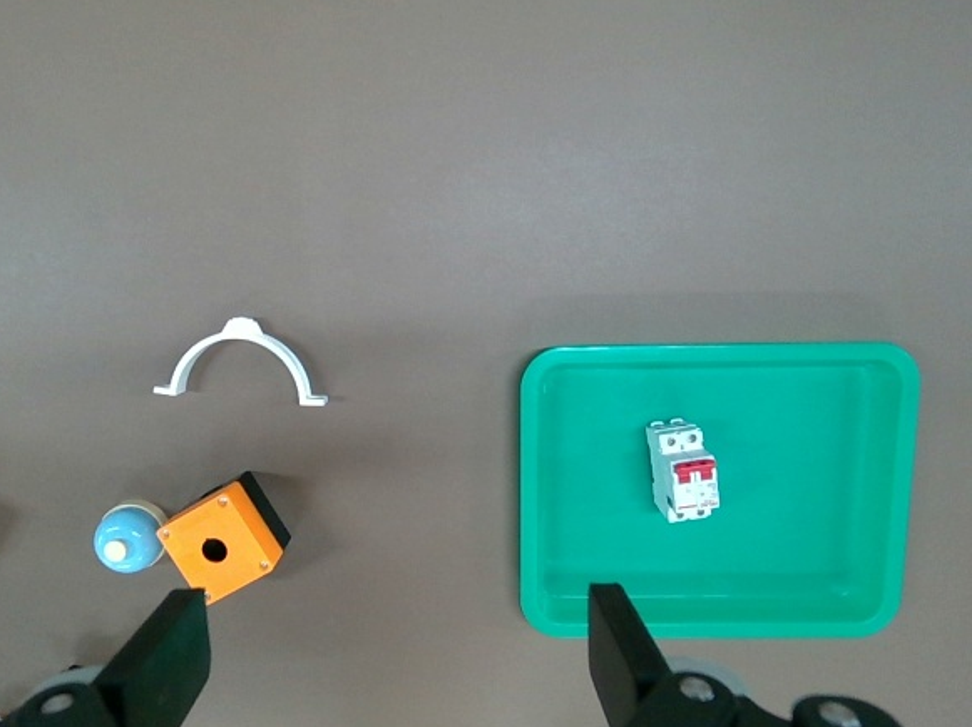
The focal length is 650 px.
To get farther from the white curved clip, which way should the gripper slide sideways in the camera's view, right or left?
Right.
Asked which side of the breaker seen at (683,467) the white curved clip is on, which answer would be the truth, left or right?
Left.
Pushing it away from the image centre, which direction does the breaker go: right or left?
Right.
